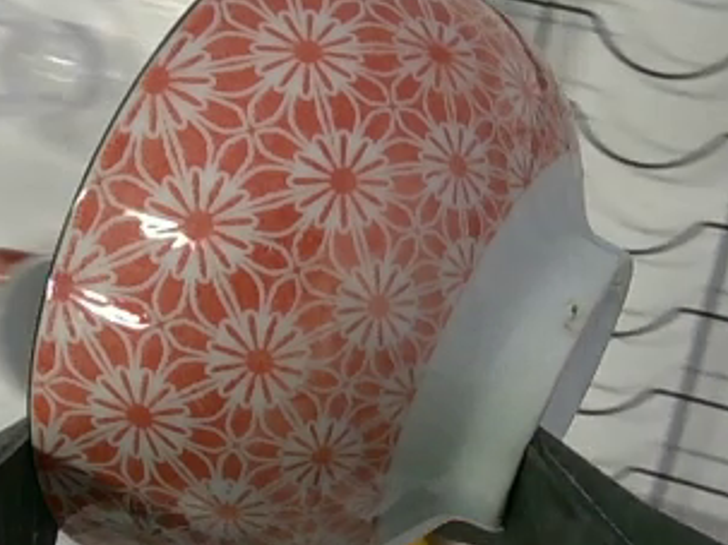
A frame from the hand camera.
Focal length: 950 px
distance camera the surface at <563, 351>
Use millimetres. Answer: Around 123 millimetres
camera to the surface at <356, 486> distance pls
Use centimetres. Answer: Around 11.4 centimetres
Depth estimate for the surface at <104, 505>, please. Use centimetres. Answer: Around 11.3 centimetres
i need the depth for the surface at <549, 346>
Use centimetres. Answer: Around 12.3 centimetres
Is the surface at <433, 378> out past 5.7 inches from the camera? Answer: No
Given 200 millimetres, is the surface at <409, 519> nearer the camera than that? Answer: Yes
